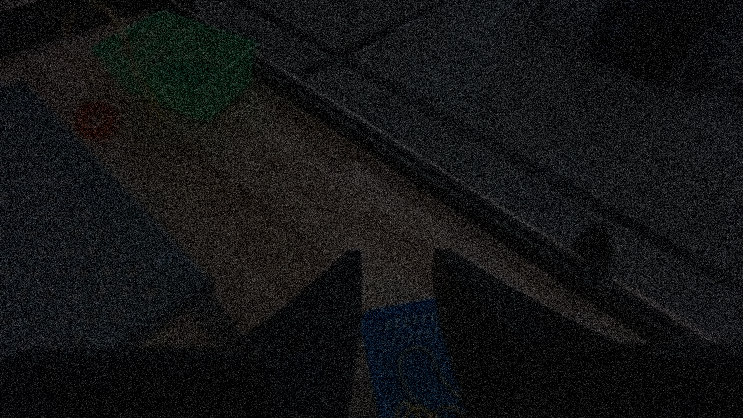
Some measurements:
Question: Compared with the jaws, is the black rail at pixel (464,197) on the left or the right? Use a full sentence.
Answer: The side of the gripper that the black rail at pixel (464,197) is on is the right.

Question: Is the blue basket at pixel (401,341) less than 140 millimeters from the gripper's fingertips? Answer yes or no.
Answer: No.

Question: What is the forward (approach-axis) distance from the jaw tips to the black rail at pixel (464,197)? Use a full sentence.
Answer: Along the tool axis, the black rail at pixel (464,197) sits beyond the tool tip by 271 millimeters.

